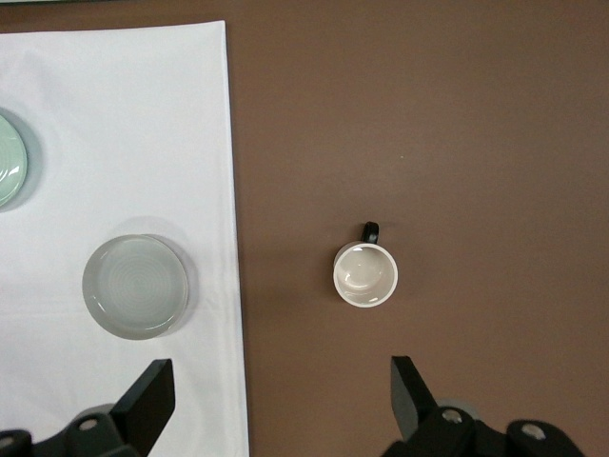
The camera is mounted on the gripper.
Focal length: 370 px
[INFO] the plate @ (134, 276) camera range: 25.2 inches
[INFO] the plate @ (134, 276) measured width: 7.2 inches
